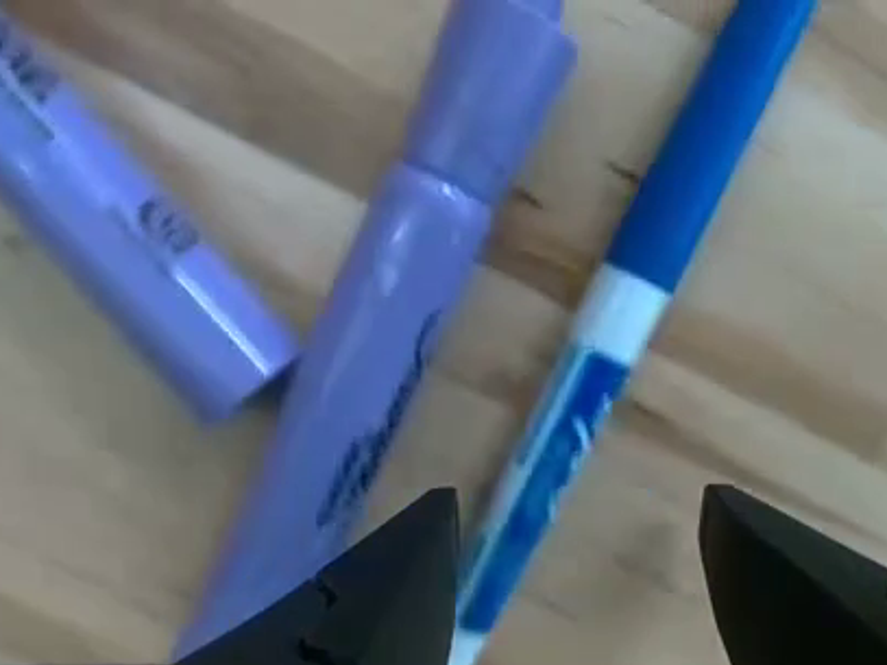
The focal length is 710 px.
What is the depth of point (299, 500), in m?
0.10
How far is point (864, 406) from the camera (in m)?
0.12
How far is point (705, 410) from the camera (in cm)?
11.6
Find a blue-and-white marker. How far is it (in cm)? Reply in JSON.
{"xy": [683, 197], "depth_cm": 10.2}
